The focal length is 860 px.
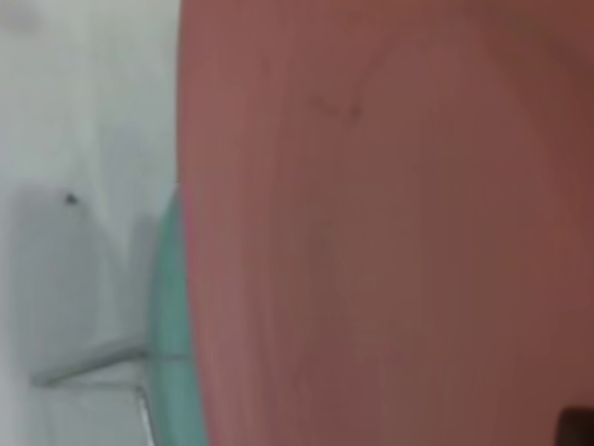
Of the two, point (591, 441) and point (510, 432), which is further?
point (510, 432)

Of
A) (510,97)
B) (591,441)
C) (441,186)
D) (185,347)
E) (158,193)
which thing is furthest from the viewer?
(158,193)

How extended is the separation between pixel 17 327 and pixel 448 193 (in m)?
0.215

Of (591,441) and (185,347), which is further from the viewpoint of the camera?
(185,347)

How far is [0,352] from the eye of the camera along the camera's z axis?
33.1cm

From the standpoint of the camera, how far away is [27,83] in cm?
36.7

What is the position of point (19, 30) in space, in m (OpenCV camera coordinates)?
(-0.117, -0.081, 0.372)

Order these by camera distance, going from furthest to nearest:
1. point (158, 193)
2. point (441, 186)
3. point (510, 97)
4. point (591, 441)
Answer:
point (158, 193)
point (441, 186)
point (510, 97)
point (591, 441)

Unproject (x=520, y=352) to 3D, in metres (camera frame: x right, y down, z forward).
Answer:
(0.043, 0.025, 0.164)

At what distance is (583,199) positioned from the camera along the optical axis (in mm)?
143

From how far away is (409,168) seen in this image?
0.192 m

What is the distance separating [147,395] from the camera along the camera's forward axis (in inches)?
13.68

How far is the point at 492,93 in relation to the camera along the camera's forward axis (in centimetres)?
16.1

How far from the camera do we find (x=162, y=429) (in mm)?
341

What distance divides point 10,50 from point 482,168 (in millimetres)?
261

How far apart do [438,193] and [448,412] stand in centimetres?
5.0

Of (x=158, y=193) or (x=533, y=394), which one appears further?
(x=158, y=193)

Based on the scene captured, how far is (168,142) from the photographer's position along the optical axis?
0.390m

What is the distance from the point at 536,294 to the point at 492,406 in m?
0.032

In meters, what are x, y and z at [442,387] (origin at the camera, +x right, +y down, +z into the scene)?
(0.033, 0.037, 0.194)

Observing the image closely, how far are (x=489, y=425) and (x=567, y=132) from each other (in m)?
0.067

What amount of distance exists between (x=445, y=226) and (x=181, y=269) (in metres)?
0.161

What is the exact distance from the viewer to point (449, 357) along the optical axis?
0.189 metres
